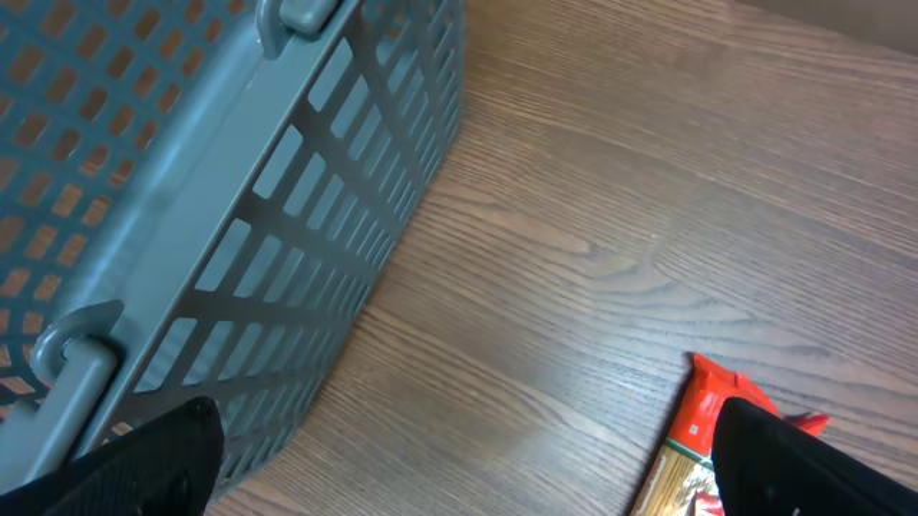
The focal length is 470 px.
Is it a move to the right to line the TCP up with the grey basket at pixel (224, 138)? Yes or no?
no
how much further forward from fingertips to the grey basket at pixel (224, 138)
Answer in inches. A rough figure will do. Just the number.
2
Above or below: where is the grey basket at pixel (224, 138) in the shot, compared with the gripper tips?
above
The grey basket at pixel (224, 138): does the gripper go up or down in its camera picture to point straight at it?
up
